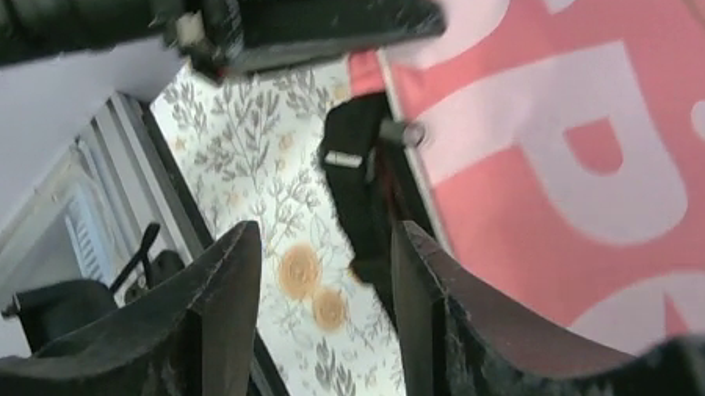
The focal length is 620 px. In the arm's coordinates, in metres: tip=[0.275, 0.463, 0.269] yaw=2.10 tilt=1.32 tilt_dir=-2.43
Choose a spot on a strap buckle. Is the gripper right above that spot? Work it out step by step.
Strap buckle: at (362, 168)
Going straight down, the gripper lands at: (588, 332)
Gap right in the image ≈ -0.029 m
Gap up in the image ≈ 0.047 m
Image right, in the arm's axes = (cos(yaw), sin(yaw)) = (cos(2.10), sin(2.10)) = (-0.505, 0.863)
Image up, in the arm's axes = (-sin(yaw), cos(yaw)) = (-0.863, -0.505)
Move = gap right · image right + gap up · image up = -0.029 · (-0.505, 0.863) + 0.047 · (-0.863, -0.505) = (-0.026, -0.049) m
Goal = tip + move = (0.275, 0.463) + (-0.026, -0.049) = (0.249, 0.414) m
Length of the move = √((-0.026)² + (-0.049)²) = 0.055 m
Lined up (within 0.02 m)? 0.055 ≥ 0.02, so no
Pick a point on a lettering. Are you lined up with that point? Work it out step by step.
Lettering: at (572, 90)
Going straight down, the gripper lands at: (588, 332)
Gap right in the image ≈ 0.044 m, after correcting for the viewing angle (in raw pixels, the point is left of the landing spot)
Gap up in the image ≈ 0.071 m
Image right, in the arm's axes = (cos(yaw), sin(yaw)) = (cos(2.10), sin(2.10)) = (-0.505, 0.863)
Image up, in the arm's axes = (-sin(yaw), cos(yaw)) = (-0.863, -0.505)
Move = gap right · image right + gap up · image up = 0.044 · (-0.505, 0.863) + 0.071 · (-0.863, -0.505) = (-0.083, 0.002) m
Goal = tip + move = (0.275, 0.463) + (-0.083, 0.002) = (0.192, 0.465) m
Length of the move = √((-0.083)² + 0.002²) = 0.083 m
Lined up (within 0.02 m)? 0.083 ≥ 0.02, so no
